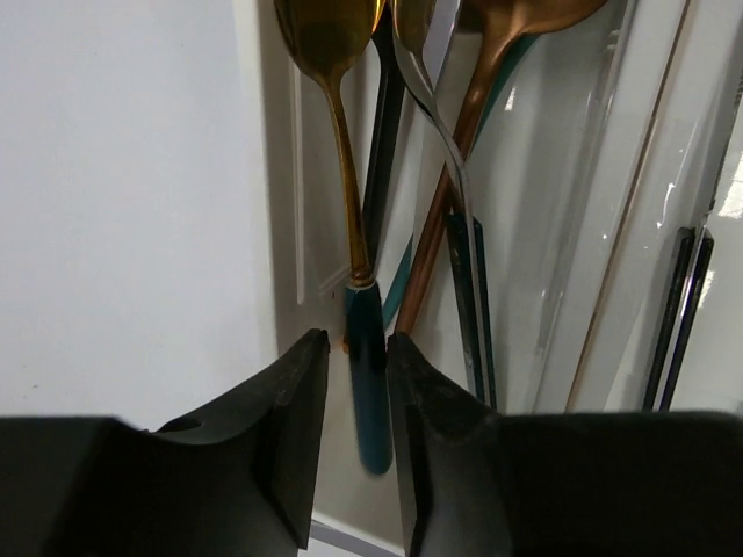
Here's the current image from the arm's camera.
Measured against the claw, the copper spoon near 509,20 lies right.
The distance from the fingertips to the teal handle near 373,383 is 19 mm.
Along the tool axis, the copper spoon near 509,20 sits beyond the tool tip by 37 mm.
